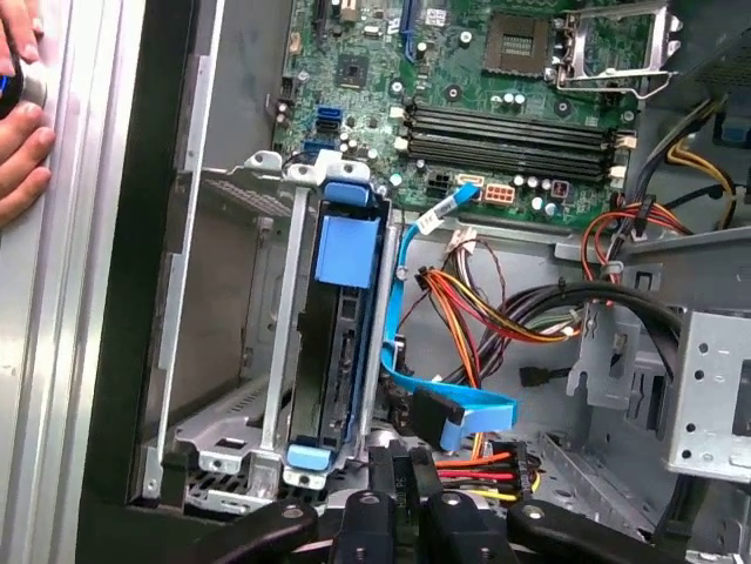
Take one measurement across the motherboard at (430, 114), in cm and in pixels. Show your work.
Physical size ≈ 24.4 cm
Edge pixels: (276, 114), (636, 114)
Apparent size = 636 − 276 = 360 px
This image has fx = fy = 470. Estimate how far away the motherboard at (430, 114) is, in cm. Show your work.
Distance = focal length × physical size / apparent size = 470 × 24.4 / 360 = 31.9 cm
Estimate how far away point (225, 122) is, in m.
0.255
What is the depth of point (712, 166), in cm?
26.0
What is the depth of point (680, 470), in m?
0.171
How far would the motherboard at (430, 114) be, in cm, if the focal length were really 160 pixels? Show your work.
Distance = focal length × physical size / apparent size = 160 × 24.4 / 360 = 10.8 cm
